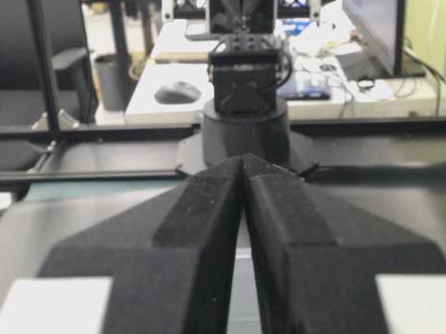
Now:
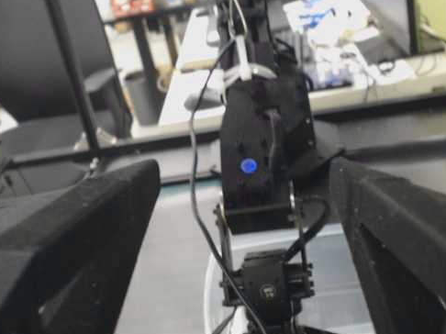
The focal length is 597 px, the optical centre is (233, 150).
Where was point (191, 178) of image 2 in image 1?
[155, 175]
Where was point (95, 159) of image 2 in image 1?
[54, 141]
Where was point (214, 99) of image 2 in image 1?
[186, 94]
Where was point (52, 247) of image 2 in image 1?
on the gripper
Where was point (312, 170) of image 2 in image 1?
hidden
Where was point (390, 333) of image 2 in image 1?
on the gripper
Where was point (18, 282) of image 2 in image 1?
on the gripper
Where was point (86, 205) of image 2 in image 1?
on the gripper
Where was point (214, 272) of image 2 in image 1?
hidden
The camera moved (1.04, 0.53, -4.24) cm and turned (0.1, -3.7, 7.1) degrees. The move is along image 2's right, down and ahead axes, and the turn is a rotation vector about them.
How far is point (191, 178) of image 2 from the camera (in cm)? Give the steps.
Match in image 1: (155, 175)
Lens distortion: small
Without the rotation = (155, 175) rotated by (-0.1, 3.7, -7.1) degrees = (198, 183)
Shift in x = 198 - 191 = 7 px, too small to triangulate
Depth ≈ 81.5 cm
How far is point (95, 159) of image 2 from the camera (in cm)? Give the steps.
Match in image 1: (54, 141)
Lens distortion: small
Without the rotation = (54, 141) rotated by (-0.1, 3.7, -7.1) degrees = (95, 162)
Shift in y = 162 - 159 = 3 px, too small to triangulate
Depth ≈ 97.0 cm
